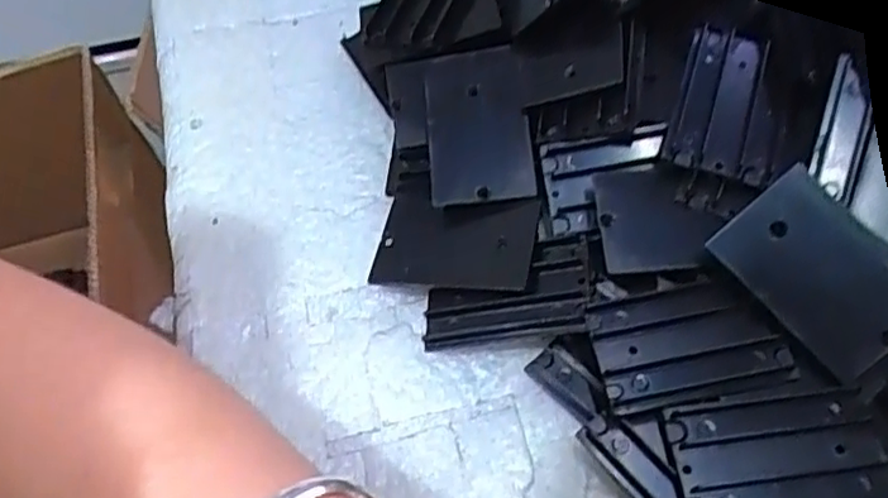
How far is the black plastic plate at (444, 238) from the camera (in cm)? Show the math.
Edges: (380, 241), (534, 247)
True size ≈ 5.2 cm
Apparent size = √((534 - 380)² + (247 - 241)²) = 154 px
Focal length ≈ 780 px
Distance from the camera = focal length · true size / apparent size = 780 · 5.2 / 154 = 26.3 cm
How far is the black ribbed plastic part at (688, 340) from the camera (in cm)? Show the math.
Edges: (603, 381), (780, 334)
True size ≈ 5.3 cm
Apparent size = √((780 - 603)² + (381 - 334)²) = 183 px
Distance from the camera = focal length · true size / apparent size = 780 · 5.3 / 183 = 22.6 cm
